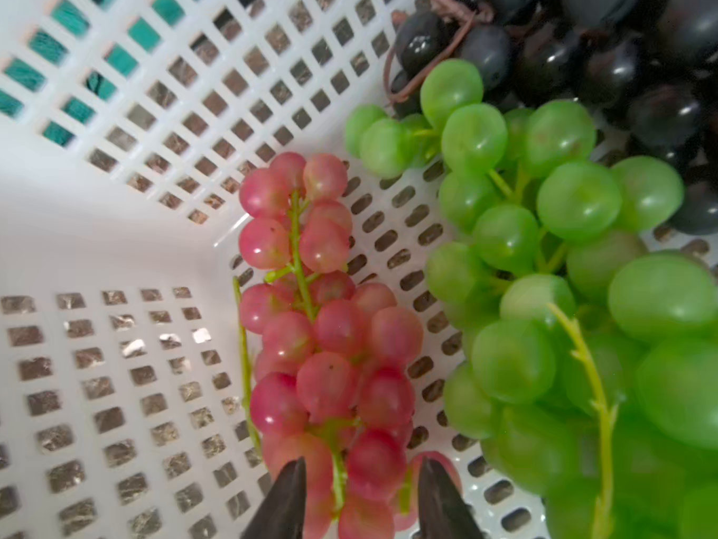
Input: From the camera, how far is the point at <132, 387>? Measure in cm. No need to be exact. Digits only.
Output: 12
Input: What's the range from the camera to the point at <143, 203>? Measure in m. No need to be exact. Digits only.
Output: 0.14
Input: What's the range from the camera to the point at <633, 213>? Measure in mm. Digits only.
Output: 90
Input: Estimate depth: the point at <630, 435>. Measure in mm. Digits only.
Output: 72
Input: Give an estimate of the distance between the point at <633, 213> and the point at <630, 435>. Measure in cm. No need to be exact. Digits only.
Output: 5
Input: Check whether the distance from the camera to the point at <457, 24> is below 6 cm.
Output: nope
